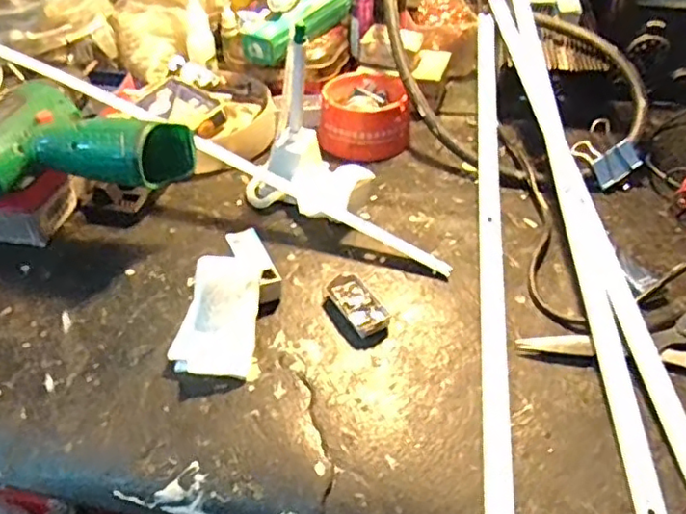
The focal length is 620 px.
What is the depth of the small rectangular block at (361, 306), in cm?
41.3
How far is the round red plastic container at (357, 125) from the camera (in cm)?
57.8
